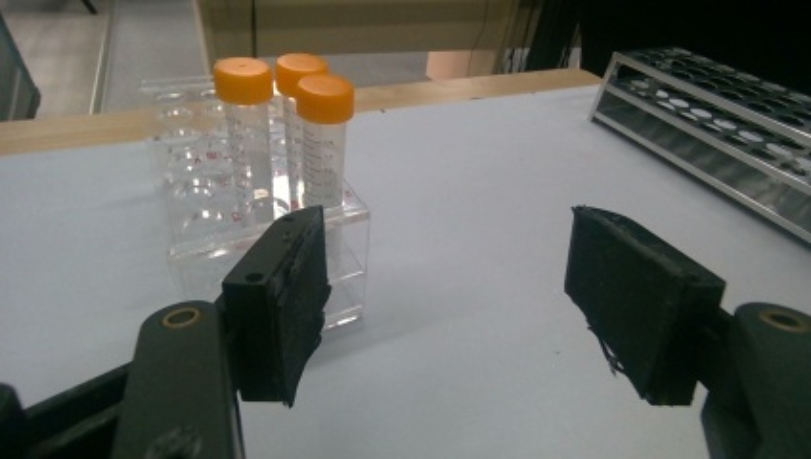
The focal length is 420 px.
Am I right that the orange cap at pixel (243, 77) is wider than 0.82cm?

Yes.

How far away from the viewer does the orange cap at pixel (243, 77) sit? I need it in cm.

The camera is 15.0cm from the orange cap at pixel (243, 77).

